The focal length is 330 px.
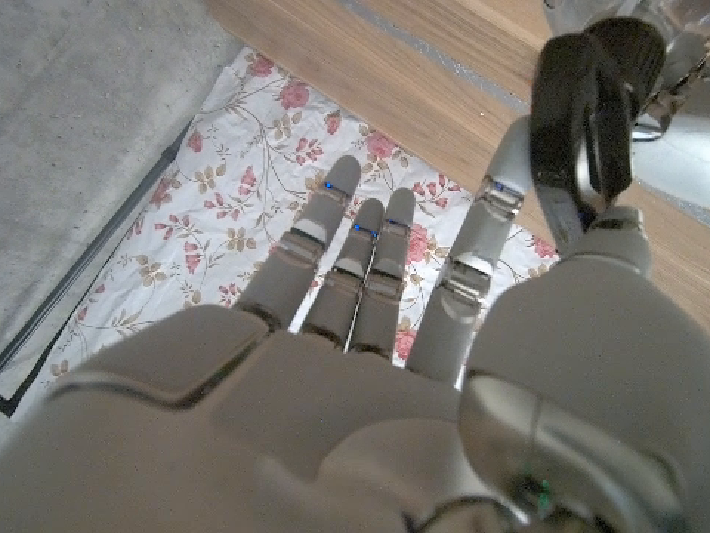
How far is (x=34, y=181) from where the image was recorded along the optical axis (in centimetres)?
64.1

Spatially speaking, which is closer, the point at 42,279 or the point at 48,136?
the point at 48,136

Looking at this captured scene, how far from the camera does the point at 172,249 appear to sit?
0.711m

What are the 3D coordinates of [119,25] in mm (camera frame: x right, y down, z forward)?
(-376, -361, 612)

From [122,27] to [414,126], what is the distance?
0.505 m

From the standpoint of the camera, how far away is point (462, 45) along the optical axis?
35.3 cm

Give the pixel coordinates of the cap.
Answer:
(598, 91)

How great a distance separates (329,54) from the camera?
54.7 centimetres

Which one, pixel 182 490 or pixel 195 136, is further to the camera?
pixel 195 136

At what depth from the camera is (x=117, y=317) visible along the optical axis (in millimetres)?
712

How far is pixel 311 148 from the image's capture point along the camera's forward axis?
69.5cm

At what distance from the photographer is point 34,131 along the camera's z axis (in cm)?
60.3

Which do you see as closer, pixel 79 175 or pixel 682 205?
pixel 682 205

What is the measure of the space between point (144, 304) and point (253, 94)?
0.444 meters

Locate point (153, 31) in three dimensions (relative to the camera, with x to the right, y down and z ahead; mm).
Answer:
(-350, -384, 657)

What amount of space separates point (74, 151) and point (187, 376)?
2.551 ft

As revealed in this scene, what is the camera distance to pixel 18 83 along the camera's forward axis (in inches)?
21.93

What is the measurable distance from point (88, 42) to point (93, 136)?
5.71 inches
